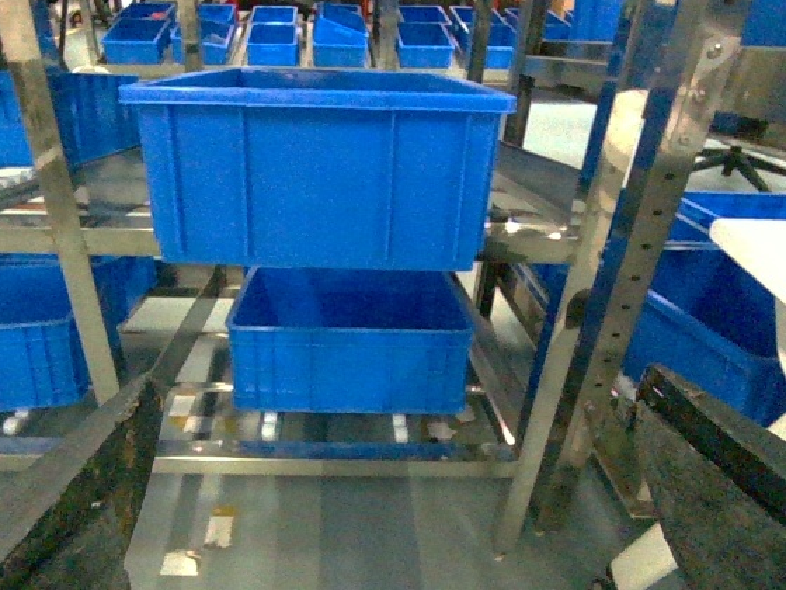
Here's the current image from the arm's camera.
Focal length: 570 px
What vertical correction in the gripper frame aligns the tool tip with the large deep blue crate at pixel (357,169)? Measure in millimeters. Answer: down: 120 millimetres
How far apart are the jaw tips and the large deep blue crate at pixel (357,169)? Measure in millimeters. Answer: 436 millimetres
